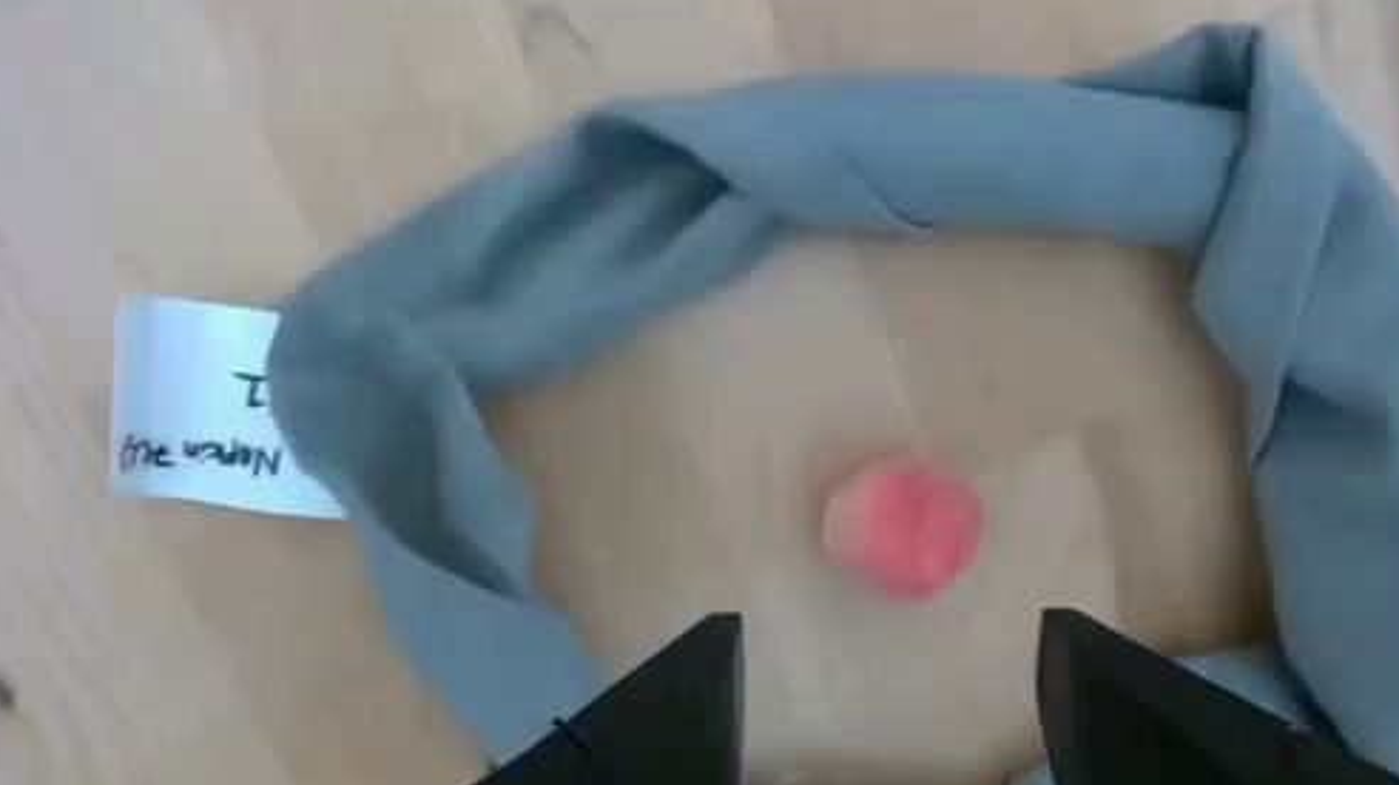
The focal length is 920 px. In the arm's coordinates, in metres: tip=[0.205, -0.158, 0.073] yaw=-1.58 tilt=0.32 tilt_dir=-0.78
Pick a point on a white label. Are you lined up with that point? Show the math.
White label: pixel (203, 405)
Where the gripper would land: (754, 528)
Gap right in the picture: about -0.099 m
Gap up in the picture: about 0.027 m
Picture right, in the arm's axes = (cos(yaw), sin(yaw)) = (cos(-1.58), sin(-1.58)) = (-0.009, -1.000)
Picture up, in the arm's axes = (-sin(yaw), cos(yaw)) = (1.000, -0.009)
Move = gap right * picture right + gap up * picture up = -0.099 * (-0.009, -1.000) + 0.027 * (1.000, -0.009) = (0.028, 0.099) m
New position = tip + move = (0.205, -0.158) + (0.028, 0.099) = (0.233, -0.059) m
Length of the move = sqrt(0.028^2 + 0.099^2) = 0.103 m
Lined up (within 0.02 m)? 0.103 >= 0.02, so no
